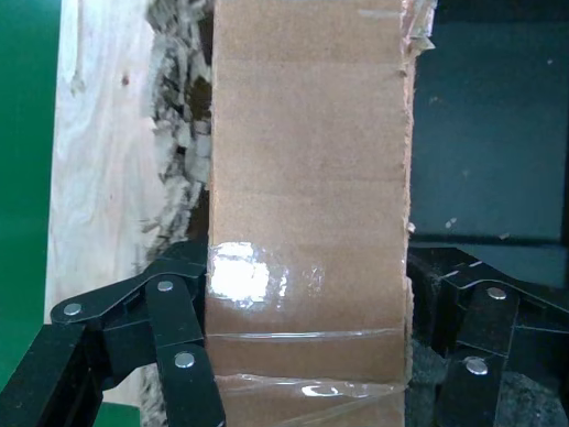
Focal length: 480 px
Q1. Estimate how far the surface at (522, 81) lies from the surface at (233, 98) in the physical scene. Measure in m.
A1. 0.335 metres

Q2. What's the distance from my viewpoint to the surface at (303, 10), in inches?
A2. 4.9 inches

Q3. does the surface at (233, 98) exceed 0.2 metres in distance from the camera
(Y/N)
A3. N

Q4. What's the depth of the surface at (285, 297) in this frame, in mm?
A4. 127 millimetres

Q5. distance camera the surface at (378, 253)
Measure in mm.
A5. 127 millimetres

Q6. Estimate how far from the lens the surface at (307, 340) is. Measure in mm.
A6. 127 millimetres

